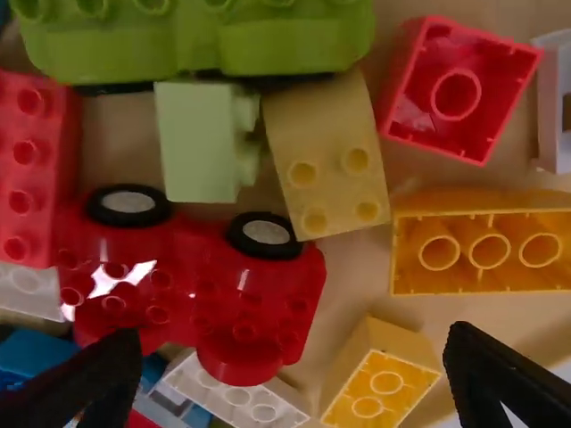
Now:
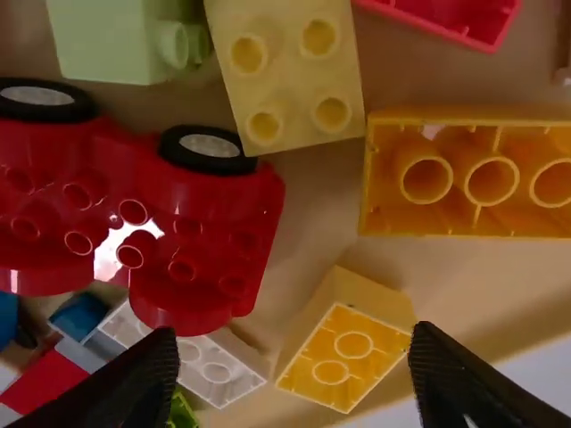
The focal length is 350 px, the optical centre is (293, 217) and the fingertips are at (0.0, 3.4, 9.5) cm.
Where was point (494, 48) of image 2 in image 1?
[483, 164]
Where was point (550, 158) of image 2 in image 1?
[532, 231]
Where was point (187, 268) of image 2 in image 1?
[249, 330]
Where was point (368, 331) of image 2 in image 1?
[398, 370]
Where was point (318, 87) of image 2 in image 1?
[355, 194]
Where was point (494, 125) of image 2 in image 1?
[487, 213]
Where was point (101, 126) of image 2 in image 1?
[179, 223]
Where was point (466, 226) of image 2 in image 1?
[472, 283]
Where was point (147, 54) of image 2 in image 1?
[234, 184]
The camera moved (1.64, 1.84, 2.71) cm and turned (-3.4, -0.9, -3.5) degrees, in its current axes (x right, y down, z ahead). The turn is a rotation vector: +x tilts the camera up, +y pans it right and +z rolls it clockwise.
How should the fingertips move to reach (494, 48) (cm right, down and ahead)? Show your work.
Same point in image 1: (483, 164)
Lens distortion: small
With the camera's turn undone = (483, 164) rotated by (3.4, 0.9, 3.5) degrees = (496, 154)
Parallax in y = 154 - 48 = 106 px
Pixels from centre = 154 - 217 = -63 px
Depth = (focal length × move down - pixels from centre × move ahead) / parallax = (350 × 1.84 - (-63) × 2.71) / 106 = (644 - (-170.73)) / 106 = 814.73 / 106 = 7.7 cm
Right of the camera = (x - centre x) × depth / focal length = (494 - 293) × 7.7 / 350 = 4.4 cm
Down from the camera = (y - centre y) × depth / focal length = (48 - 217) × 7.7 / 350 = -3.7 cm
From the fingertips = (right, down, depth) - fingertips = (4.4, -3.7, 7.7) - (0.0, 3.4, 9.5) = (4.4, -7.1, -1.8) cm
If I closed now, would that point be between the fingertips? no
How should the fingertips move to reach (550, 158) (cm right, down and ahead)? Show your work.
Same point in image 1: (532, 231)
Lens distortion: small
With the camera's turn undone = (532, 231) rotated by (3.4, 0.9, 3.5) degrees = (539, 225)
Parallax in y = 225 - 158 = 67 px
Pixels from centre = 225 - 217 = 8 px
Depth = (focal length × move down - pixels from centre × move ahead) / parallax = (350 × 1.84 - 8 × 2.71) / 67 = (644 - 21.68) / 67 = 622.32 / 67 = 9.3 cm
Right of the camera = (x - centre x) × depth / focal length = (550 - 293) × 9.3 / 350 = 6.8 cm
Down from the camera = (y - centre y) × depth / focal length = (158 - 217) × 9.3 / 350 = -1.6 cm
From the fingertips = (right, down, depth) - fingertips = (6.8, -1.6, 9.3) - (0.0, 3.4, 9.5) = (6.8, -5.0, -0.2) cm
If I closed now, would that point be between the fingertips? no
